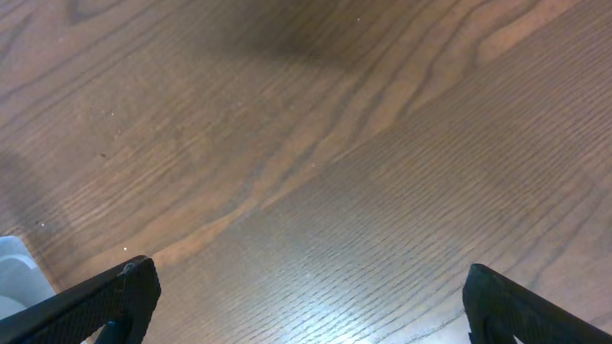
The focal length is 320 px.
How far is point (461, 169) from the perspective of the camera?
0.860 feet

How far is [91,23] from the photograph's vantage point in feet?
0.991

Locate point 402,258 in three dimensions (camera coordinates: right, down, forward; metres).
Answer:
(0.081, 0.073, 0.269)

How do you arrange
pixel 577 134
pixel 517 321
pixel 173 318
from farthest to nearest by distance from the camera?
1. pixel 173 318
2. pixel 577 134
3. pixel 517 321

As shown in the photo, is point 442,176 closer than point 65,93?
Yes

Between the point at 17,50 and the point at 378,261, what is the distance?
1.304ft

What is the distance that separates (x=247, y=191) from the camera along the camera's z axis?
0.285 metres

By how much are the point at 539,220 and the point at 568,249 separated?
0.031 m

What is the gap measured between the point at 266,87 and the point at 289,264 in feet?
0.513

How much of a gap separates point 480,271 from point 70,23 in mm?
389

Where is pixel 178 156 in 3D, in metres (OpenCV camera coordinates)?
(-0.116, -0.014, 0.293)

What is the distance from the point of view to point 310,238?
27.8cm

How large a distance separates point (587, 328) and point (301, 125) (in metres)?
0.236

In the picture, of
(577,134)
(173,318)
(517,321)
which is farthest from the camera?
(173,318)

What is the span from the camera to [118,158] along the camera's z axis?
0.985ft

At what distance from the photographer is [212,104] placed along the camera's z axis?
11.35 inches

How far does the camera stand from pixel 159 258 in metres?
0.296

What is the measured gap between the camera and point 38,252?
312 millimetres

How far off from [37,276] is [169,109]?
0.209 metres

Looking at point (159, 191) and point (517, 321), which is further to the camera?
point (159, 191)

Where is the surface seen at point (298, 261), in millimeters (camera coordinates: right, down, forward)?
(-7, 78, 280)

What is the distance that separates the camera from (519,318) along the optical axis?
2.77 inches

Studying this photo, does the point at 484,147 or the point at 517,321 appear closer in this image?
the point at 517,321
